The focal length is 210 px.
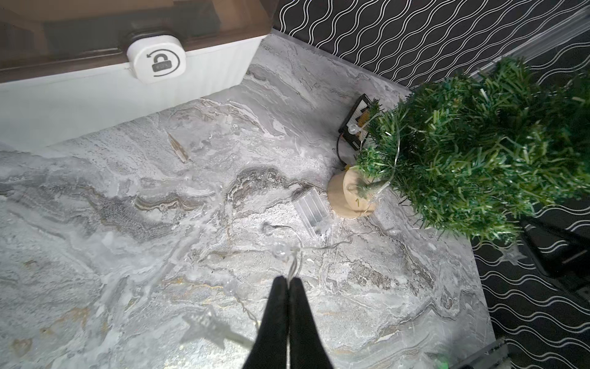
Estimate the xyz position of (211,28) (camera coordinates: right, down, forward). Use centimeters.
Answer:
(-8.5, -14.8, 22.3)

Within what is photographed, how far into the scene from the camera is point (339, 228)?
0.422 meters

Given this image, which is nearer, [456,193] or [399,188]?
[456,193]

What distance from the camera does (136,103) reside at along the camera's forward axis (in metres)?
0.265

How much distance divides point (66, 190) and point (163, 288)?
0.163 meters

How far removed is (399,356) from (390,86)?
652 millimetres

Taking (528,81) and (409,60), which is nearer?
(528,81)

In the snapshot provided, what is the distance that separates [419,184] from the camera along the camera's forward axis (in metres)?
0.245

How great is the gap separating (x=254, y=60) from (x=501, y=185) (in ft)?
1.417

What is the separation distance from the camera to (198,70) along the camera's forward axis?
0.897 feet

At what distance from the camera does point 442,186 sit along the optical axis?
223mm

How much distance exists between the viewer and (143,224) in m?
0.277

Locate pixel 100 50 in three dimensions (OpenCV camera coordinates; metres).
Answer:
(-0.162, -0.098, 0.175)

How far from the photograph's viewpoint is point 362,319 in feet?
1.289

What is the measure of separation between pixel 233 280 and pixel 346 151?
34.5 cm

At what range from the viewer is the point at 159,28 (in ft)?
0.616

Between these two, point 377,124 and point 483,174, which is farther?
point 377,124

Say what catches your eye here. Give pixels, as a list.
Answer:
- string lights (280, 251)
